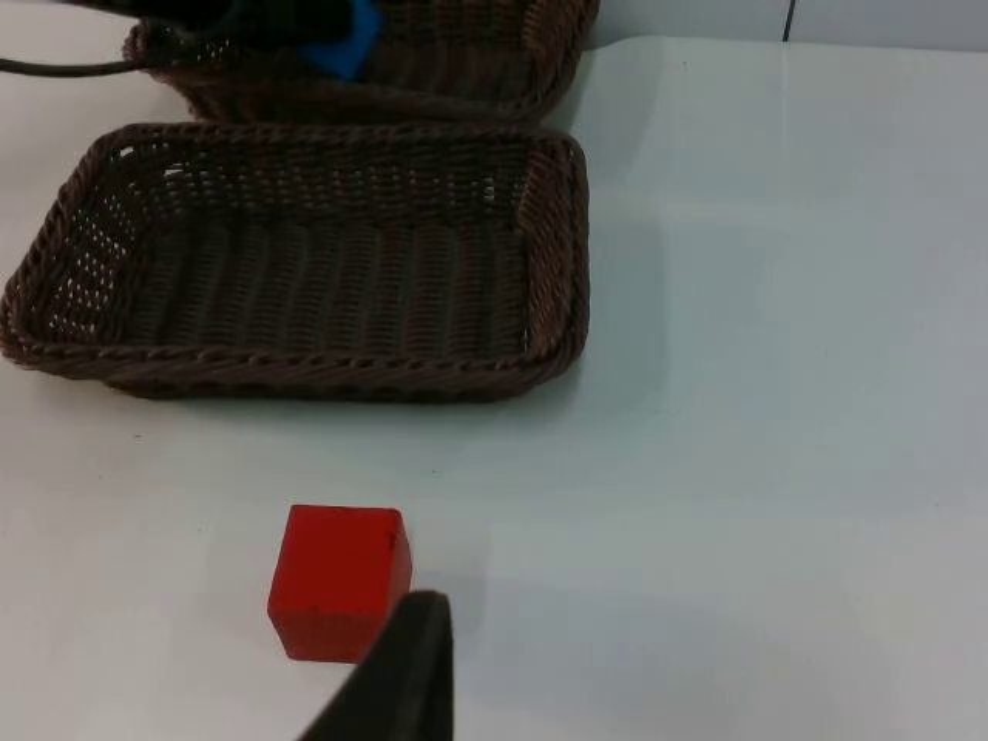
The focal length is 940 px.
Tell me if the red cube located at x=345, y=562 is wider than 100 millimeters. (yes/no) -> no
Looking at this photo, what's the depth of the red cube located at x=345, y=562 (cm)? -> Roughly 38.3 centimeters.
